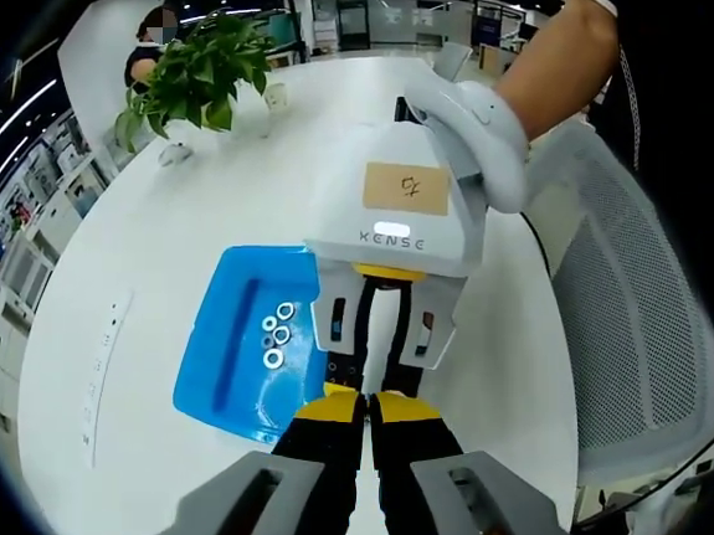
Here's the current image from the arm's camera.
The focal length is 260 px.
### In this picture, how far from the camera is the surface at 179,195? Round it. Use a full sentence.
The picture puts the surface at 179,195 at a depth of 43 cm.

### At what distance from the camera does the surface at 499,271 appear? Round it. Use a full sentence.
Relative to the camera, the surface at 499,271 sits at a depth of 26 cm.

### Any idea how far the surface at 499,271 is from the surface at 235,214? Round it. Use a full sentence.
Going straight from the surface at 499,271 to the surface at 235,214 covers 37 cm.

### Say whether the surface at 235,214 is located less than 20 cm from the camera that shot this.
No.

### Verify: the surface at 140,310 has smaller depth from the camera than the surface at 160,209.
Yes.

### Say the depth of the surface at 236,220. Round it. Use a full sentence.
The picture puts the surface at 236,220 at a depth of 35 cm.

